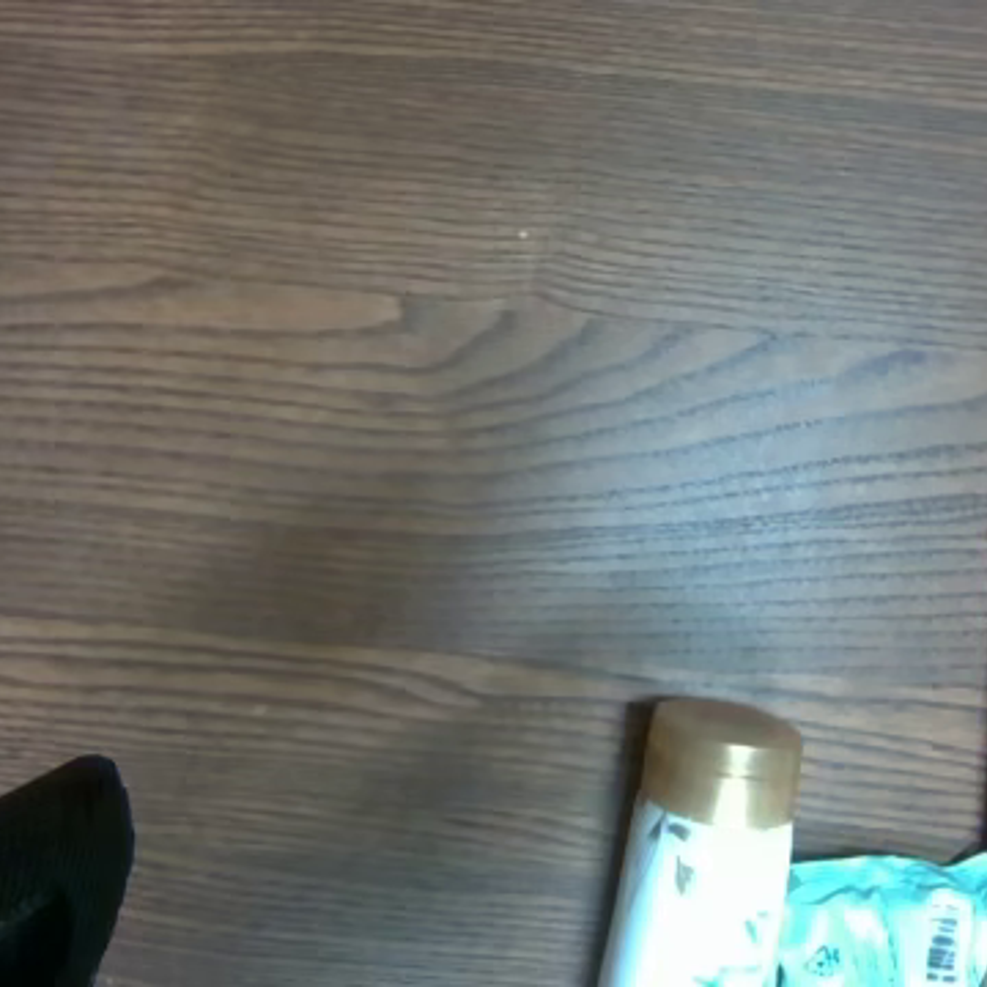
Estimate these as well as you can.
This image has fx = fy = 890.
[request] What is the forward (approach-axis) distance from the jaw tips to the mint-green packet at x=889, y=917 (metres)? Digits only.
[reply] 0.123
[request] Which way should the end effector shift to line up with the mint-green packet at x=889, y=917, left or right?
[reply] right
